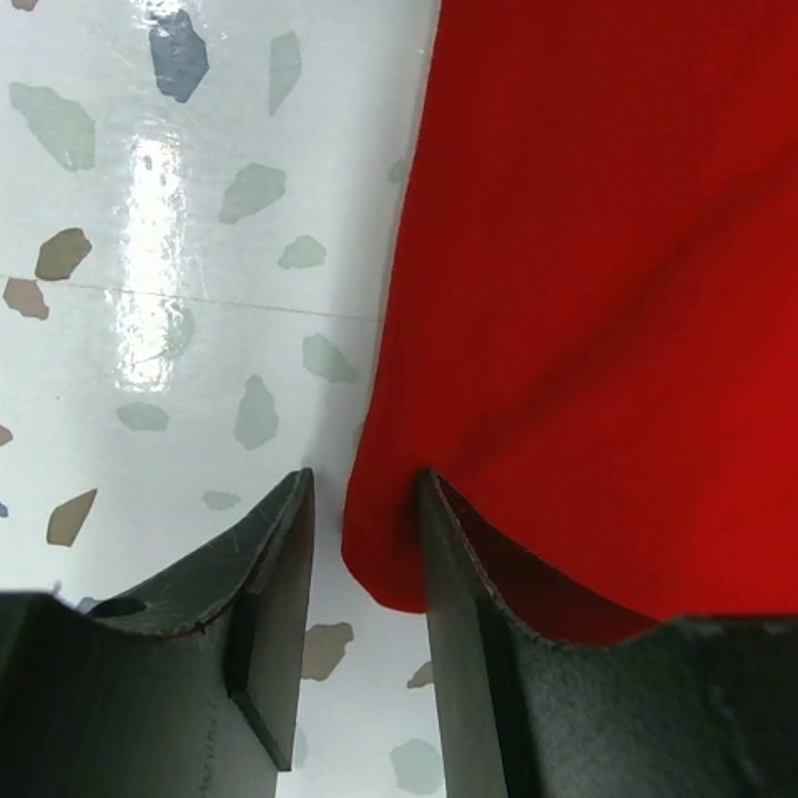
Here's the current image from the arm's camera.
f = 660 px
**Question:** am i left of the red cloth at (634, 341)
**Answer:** Yes

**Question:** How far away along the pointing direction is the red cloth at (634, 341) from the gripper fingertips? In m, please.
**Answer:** 0.019 m

